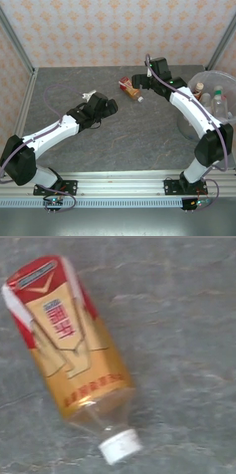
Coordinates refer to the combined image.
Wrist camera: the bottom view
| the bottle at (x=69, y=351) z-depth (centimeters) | 31 |
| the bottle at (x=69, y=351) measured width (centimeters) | 6 |
